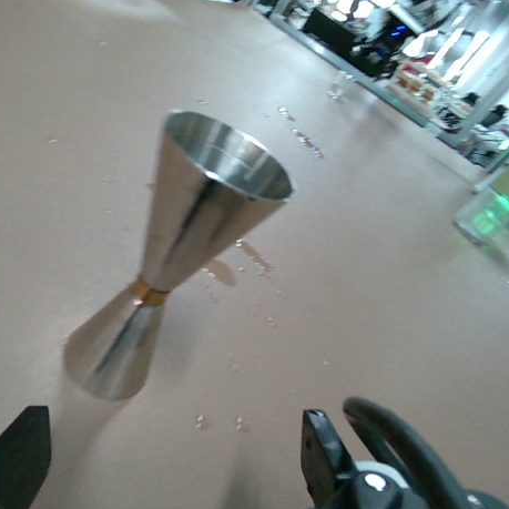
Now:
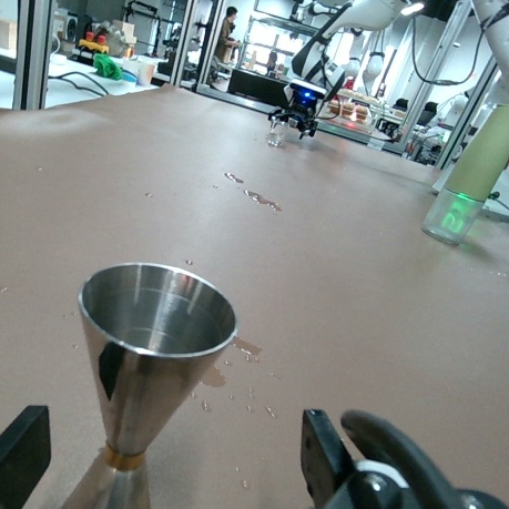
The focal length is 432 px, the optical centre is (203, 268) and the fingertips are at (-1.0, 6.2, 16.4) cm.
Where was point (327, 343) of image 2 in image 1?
[335, 284]
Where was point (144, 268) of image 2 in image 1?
[222, 126]
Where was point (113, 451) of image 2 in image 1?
[142, 284]
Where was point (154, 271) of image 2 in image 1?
[228, 132]
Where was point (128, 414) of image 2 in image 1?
[171, 243]
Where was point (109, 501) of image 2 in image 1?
[125, 328]
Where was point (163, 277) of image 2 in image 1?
[232, 142]
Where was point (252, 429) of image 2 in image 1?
[250, 328]
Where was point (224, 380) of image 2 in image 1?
[235, 283]
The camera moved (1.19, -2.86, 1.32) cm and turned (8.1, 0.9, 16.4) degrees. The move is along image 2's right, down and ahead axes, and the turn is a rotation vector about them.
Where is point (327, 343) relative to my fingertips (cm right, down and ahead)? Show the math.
Same point in image 1: (335, 284)
Lens distortion: small
With the camera's turn undone = (335, 284) rotated by (-8.1, -0.9, -16.4) degrees = (337, 307)
Parallax in y = 307 - 343 = -36 px
Pixels from centre = 307 - 268 = 39 px
Depth = (focal length × move down - pixels from centre × move ahead) / parallax = (432 × (-2.86) - 39 × 1.32) / (-36) = (-1235.52 - 51.48) / (-36) = -1287 / (-36) = 35.8 cm
Right of the camera = (x - centre x) × depth / focal length = (327 - 203) × 35.8 / 432 = 10.3 cm
Down from the camera = (y - centre y) × depth / focal length = (343 - 268) × 35.8 / 432 = 6.2 cm
Offset = (right, down, depth) - fingertips = (10.3, 6.2, 35.8) - (-1.0, 6.2, 16.4) = (11.3, 0.0, 19.4) cm
Between the fingers? no
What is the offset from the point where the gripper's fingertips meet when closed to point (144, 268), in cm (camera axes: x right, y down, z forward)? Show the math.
Same point in image 1: (222, 126)
Lens distortion: small
With the camera's turn undone = (222, 126) rotated by (-8.1, -0.9, -16.4) degrees = (184, 192)
Parallax in y = 192 - 268 = -76 px
Pixels from centre = 192 - 268 = -76 px
Depth = (focal length × move down - pixels from centre × move ahead) / parallax = (432 × (-2.86) - (-76) × 1.32) / (-76) = (-1235.52 - (-100.32)) / (-76) = -1135.2 / (-76) = 14.9 cm
Right of the camera = (x - centre x) × depth / focal length = (144 - 203) × 14.9 / 432 = -2.0 cm
Down from the camera = (y - centre y) × depth / focal length = (268 - 268) × 14.9 / 432 = 0.0 cm
Offset = (right, down, depth) - fingertips = (-2.0, 0.0, 14.9) - (-1.0, 6.2, 16.4) = (-1.0, -6.2, -1.5) cm
Between the fingers? no
